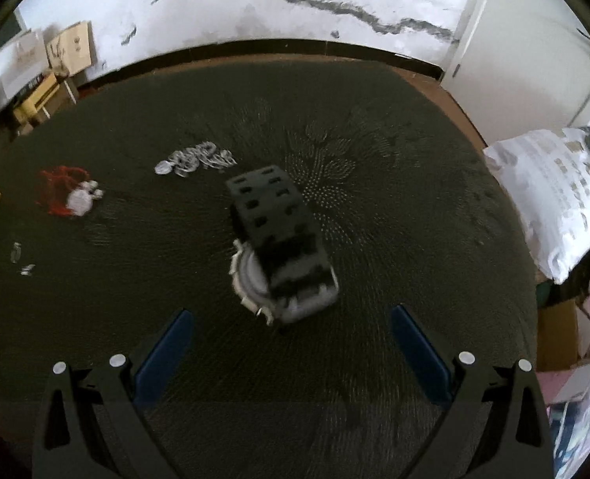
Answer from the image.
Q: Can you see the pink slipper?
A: No.
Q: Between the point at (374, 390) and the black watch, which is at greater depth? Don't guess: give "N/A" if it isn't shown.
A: The point at (374, 390).
